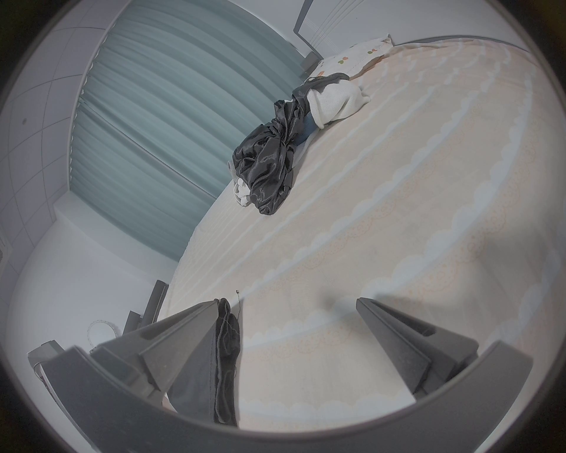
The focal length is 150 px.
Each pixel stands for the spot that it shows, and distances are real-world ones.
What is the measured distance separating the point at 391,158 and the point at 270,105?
4.853ft

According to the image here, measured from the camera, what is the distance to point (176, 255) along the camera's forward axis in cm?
228.3

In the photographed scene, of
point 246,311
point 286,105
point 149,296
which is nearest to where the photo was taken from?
point 246,311

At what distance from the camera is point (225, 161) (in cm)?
145.9

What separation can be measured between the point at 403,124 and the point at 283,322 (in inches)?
11.45

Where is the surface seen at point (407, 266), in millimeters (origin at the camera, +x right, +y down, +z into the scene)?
(90, 28, 89)

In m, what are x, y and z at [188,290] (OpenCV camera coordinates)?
(-0.360, 0.242, 0.503)

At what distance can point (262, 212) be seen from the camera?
0.298 metres

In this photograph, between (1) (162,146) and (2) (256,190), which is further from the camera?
(1) (162,146)

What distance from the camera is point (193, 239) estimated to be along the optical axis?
1204 mm

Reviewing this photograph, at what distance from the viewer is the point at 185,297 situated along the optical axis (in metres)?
0.487

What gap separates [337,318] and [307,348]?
0.128 feet

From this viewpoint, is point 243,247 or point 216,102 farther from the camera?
point 216,102

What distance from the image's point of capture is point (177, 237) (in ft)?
6.701

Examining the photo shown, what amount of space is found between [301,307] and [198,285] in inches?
16.63

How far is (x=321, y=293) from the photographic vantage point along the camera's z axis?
13.3 cm

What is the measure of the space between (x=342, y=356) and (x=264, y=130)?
1.344 feet

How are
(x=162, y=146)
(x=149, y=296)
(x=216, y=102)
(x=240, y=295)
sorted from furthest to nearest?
(x=149, y=296) → (x=162, y=146) → (x=216, y=102) → (x=240, y=295)

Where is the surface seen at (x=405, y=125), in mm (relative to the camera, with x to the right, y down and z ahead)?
(164, -135, 146)

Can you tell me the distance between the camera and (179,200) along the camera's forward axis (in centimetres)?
167.5

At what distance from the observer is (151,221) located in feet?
5.912

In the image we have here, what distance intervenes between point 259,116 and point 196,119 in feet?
2.030

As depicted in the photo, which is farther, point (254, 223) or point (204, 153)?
point (204, 153)
